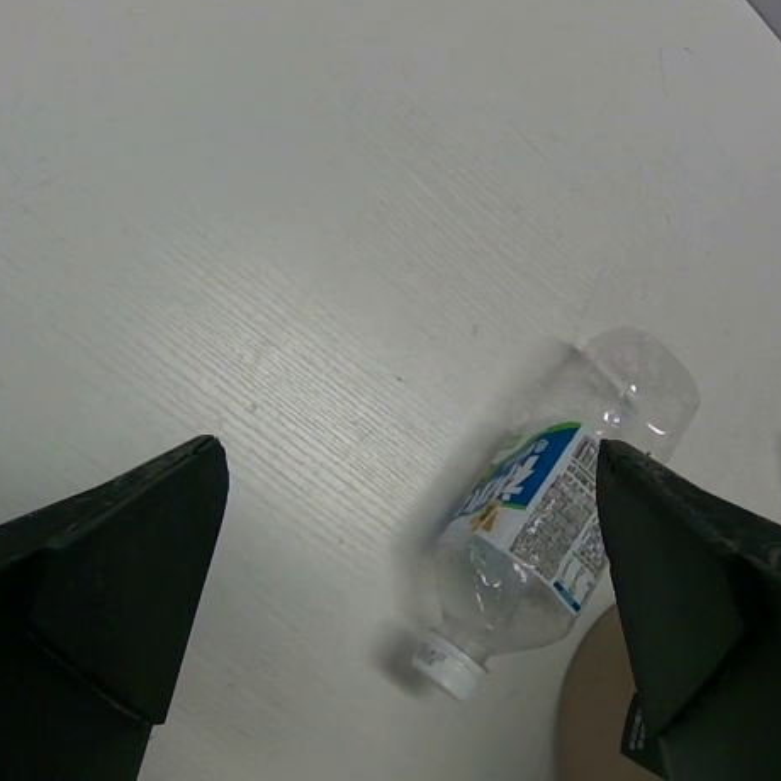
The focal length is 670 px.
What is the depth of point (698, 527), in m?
0.093
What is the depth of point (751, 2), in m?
0.491
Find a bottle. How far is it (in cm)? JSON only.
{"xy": [518, 556], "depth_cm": 28.5}
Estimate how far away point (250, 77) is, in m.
0.333
